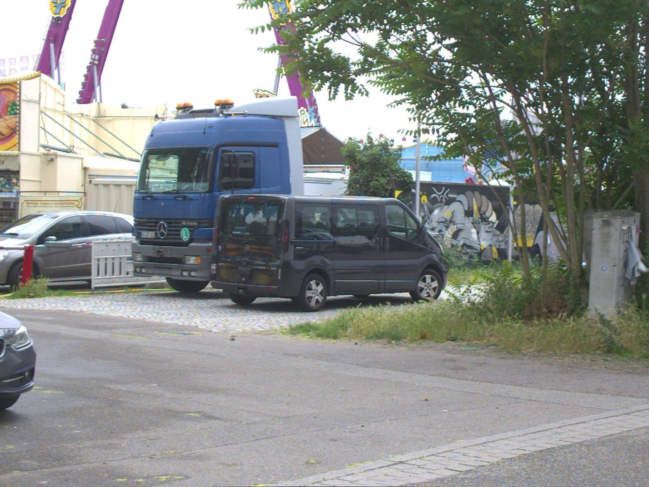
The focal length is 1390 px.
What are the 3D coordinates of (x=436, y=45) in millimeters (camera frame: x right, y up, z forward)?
(1362, 2387, 16878)

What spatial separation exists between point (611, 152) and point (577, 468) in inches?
389

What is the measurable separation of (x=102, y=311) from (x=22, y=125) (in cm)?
1383

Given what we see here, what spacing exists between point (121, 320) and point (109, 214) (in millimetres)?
8628

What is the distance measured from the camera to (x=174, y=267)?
26.1 m

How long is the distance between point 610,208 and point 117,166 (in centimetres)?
1938

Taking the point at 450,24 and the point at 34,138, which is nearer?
the point at 450,24

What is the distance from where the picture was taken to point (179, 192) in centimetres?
2609

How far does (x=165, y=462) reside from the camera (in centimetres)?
938

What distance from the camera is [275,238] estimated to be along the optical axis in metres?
23.0

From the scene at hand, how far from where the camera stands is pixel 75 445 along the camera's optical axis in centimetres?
999

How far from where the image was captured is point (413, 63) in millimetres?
19641

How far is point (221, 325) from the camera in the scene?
20.1 metres

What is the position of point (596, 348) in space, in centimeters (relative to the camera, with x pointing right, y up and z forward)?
(308, -117, 1579)

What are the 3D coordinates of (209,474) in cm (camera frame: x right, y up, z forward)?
(-75, -148, 898)

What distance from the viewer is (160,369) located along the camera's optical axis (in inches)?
575

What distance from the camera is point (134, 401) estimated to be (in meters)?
12.1

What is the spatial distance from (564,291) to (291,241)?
5868 millimetres

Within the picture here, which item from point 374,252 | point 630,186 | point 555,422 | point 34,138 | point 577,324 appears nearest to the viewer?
point 555,422

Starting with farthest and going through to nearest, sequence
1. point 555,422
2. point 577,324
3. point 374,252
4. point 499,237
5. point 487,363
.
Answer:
point 499,237 > point 374,252 > point 577,324 > point 487,363 > point 555,422

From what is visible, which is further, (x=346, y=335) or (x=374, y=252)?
(x=374, y=252)

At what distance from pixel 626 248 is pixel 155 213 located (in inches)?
489

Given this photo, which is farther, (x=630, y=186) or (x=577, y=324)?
(x=630, y=186)
